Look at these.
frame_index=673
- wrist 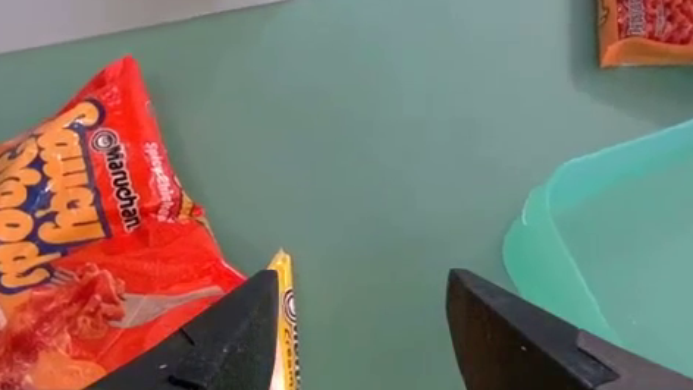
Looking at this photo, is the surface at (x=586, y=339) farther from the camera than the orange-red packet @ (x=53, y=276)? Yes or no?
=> No
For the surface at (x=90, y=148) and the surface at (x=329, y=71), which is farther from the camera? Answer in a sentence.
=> Of the surface at (x=90, y=148) and the surface at (x=329, y=71), the one farther from the camera is the surface at (x=329, y=71).
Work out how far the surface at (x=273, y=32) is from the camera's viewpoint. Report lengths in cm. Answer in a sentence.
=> Along the camera's viewing axis, the surface at (x=273, y=32) is 26.6 centimeters out.
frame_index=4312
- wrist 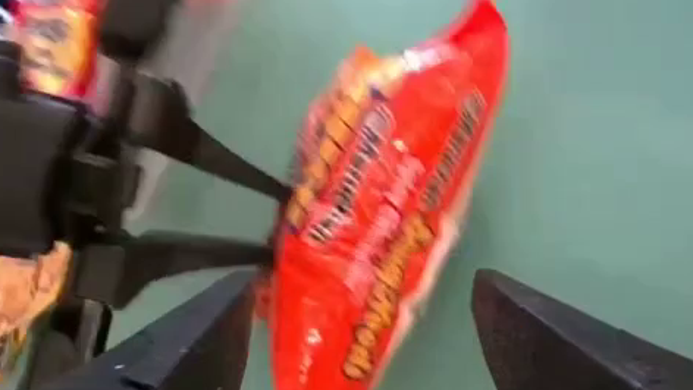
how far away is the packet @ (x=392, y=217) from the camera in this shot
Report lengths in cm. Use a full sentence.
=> The distance between the camera and the packet @ (x=392, y=217) comes out to 15.1 centimeters.
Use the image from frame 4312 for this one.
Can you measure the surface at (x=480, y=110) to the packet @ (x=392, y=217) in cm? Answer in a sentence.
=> A straight line from the surface at (x=480, y=110) to the packet @ (x=392, y=217) would be 4.1 centimeters long.
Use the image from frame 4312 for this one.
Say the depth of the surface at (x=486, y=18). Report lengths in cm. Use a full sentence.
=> The distance between the camera and the surface at (x=486, y=18) comes out to 14.5 centimeters.
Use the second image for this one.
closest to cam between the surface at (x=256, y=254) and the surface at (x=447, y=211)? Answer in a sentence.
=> Out of the surface at (x=256, y=254) and the surface at (x=447, y=211), closest to the camera is the surface at (x=447, y=211).
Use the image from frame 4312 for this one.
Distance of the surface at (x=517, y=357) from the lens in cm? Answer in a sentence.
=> Seen from the camera, the surface at (x=517, y=357) lies at a depth of 8.9 centimeters.
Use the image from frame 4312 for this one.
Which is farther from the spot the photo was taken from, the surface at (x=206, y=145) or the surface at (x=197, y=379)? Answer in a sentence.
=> Comparing how far the surface at (x=206, y=145) and the surface at (x=197, y=379) are from the camera, the farther is the surface at (x=206, y=145).
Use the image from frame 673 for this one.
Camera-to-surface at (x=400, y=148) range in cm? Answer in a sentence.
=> Looking through the camera, the surface at (x=400, y=148) is about 24.6 centimeters away.
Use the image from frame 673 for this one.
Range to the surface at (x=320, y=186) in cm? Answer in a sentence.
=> The estimated depth of the surface at (x=320, y=186) from the camera is 23.7 centimeters.
